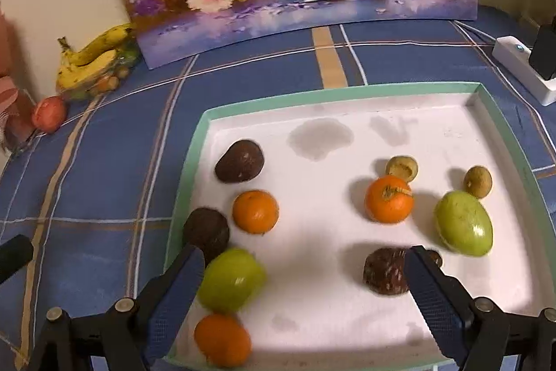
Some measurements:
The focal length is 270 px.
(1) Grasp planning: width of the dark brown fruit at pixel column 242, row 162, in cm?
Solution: 4.3 centimetres
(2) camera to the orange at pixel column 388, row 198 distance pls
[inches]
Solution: 7.0 inches
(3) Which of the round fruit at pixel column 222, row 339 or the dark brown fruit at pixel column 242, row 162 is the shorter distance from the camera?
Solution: The round fruit
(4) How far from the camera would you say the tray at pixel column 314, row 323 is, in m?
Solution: 0.167 metres
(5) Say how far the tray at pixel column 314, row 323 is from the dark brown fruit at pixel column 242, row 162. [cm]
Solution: 13.7 centimetres
